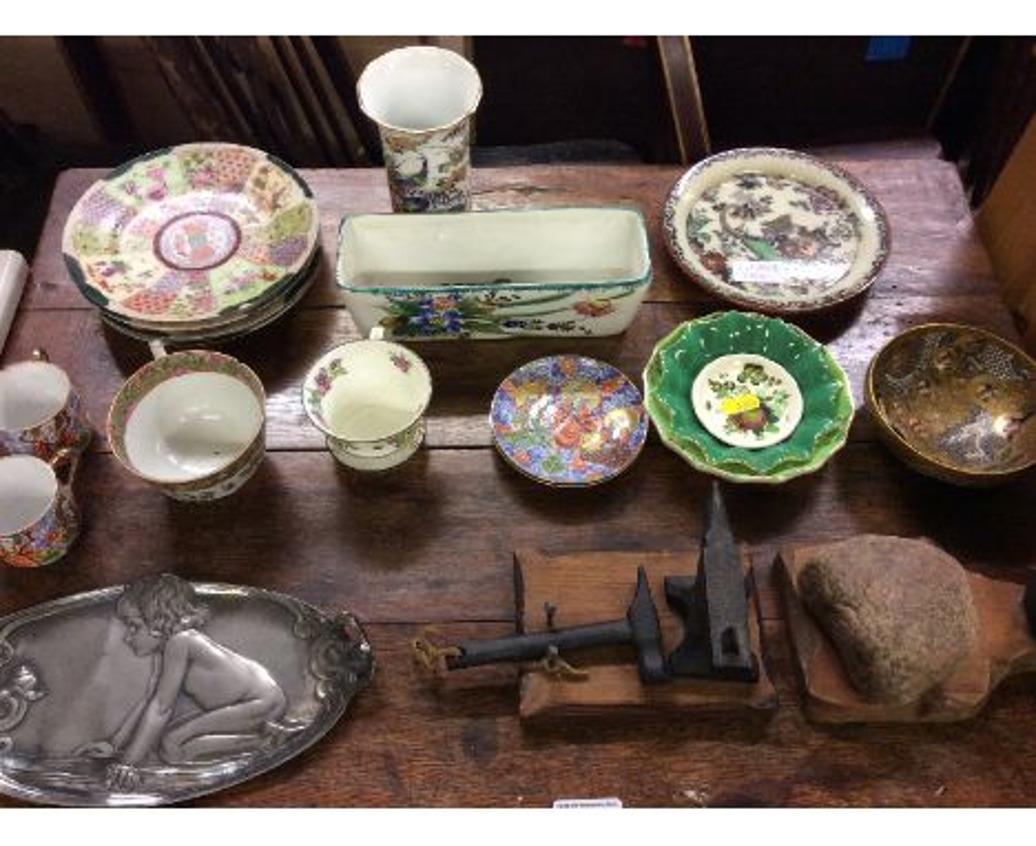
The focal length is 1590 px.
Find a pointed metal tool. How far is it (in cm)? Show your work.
Pixel: (565, 643)
Endpoints: (421, 658), (660, 632)
Size in pixels = √((660 - 421)² + (658 - 632)²) = 240 px
Real size ≈ 15.3 cm
Depth = focal length × real size / size in pixels = 1590 × 15.3 / 240 = 101.4 cm
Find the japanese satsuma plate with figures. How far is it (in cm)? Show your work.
Pixel: (191, 235)
Endpoints: (65, 260), (315, 211)
Size in pixels = √((315 - 65)² + (260 - 211)²) = 255 px
Real size ≈ 19.4 cm
Depth = focal length × real size / size in pixels = 1590 × 19.4 / 255 = 121.0 cm
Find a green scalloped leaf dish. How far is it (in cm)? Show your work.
Pixel: (771, 346)
Endpoints: (647, 368), (848, 426)
Size in pixels = √((848 - 647)² + (426 - 368)²) = 209 px
Real size ≈ 15.0 cm
Depth = focal length × real size / size in pixels = 1590 × 15.0 / 209 = 114.1 cm
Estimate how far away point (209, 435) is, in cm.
113.8
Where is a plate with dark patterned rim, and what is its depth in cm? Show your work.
Pixel: (775, 231)
Endpoints: (665, 211), (888, 249)
Size in pixels = √((888 - 665)² + (249 - 211)²) = 226 px
Real size ≈ 17.7 cm
Depth = focal length × real size / size in pixels = 1590 × 17.7 / 226 = 124.5 cm
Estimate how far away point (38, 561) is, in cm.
107.5
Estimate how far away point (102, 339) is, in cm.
119.0
